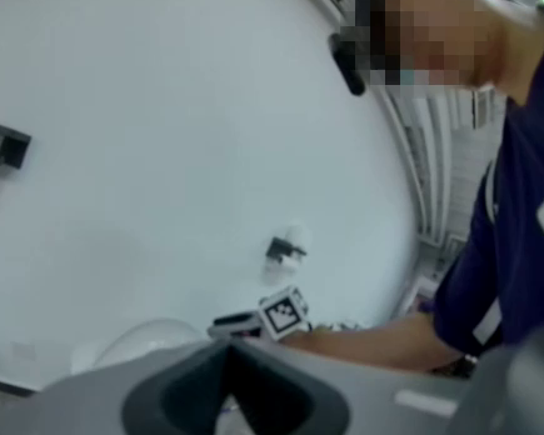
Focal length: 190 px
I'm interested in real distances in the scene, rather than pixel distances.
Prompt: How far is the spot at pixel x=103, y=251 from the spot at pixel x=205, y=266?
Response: 0.364 m or so.

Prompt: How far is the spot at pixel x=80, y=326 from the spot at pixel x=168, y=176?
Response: 0.607 m or so.

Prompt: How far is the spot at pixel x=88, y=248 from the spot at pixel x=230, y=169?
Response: 0.542 m or so.

